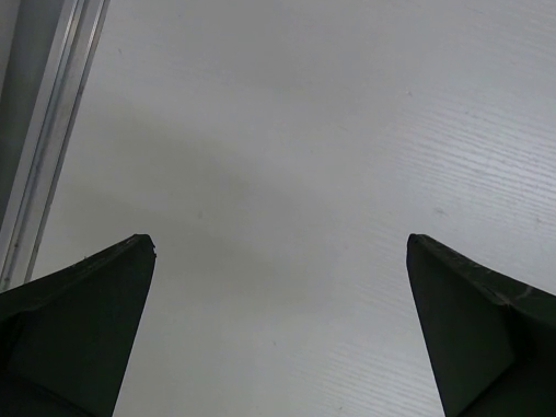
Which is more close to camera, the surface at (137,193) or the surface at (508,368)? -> the surface at (508,368)
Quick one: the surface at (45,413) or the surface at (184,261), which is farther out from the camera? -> the surface at (184,261)
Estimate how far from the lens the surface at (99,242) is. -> 29.9 cm
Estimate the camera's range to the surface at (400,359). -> 28.2 cm
